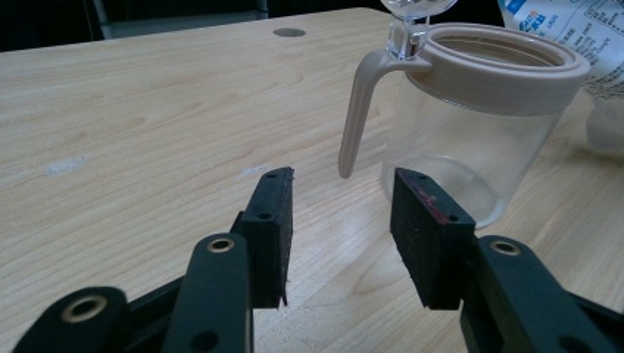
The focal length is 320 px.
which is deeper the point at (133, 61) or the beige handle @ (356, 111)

The point at (133, 61)

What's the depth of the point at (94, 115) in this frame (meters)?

Approx. 0.265 m

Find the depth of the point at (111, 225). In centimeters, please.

Approx. 17.5 cm

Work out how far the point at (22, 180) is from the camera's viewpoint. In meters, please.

Approx. 0.199 m

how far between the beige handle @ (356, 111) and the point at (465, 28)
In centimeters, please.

Approx. 8.5 cm

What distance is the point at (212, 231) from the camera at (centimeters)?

Approx. 17.5 cm

